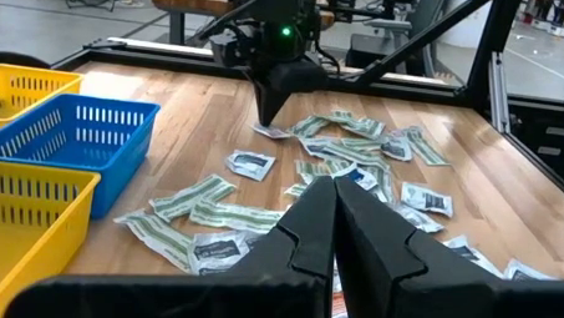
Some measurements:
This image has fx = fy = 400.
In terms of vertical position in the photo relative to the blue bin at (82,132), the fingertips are further down.
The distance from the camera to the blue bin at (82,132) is 45.4 centimetres.
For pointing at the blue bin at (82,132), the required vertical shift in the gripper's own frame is down.
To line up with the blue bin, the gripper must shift left.
